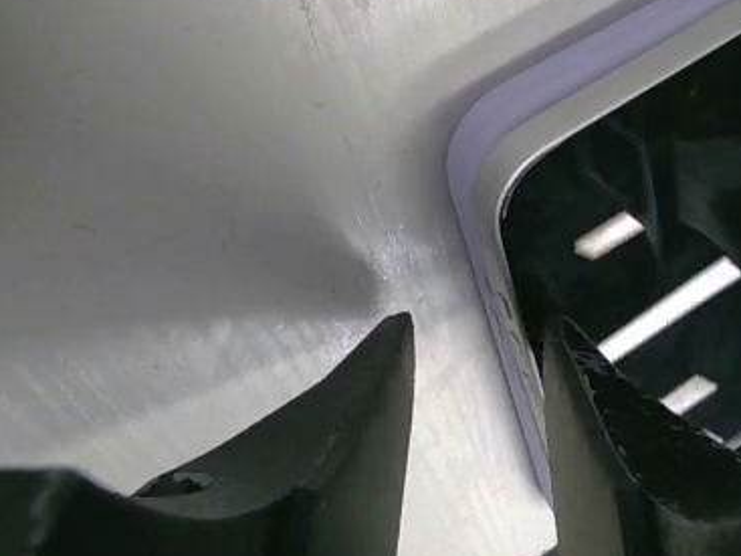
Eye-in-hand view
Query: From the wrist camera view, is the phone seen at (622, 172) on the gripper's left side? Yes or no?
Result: no
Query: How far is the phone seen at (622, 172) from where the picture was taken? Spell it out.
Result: one hundred thirty-eight millimetres
